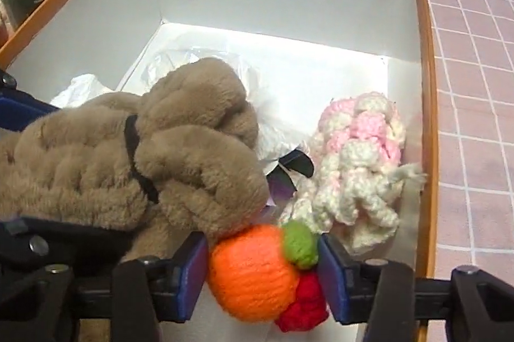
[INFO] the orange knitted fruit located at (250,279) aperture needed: 3.1 centimetres
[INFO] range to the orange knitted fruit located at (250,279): 14.1 centimetres
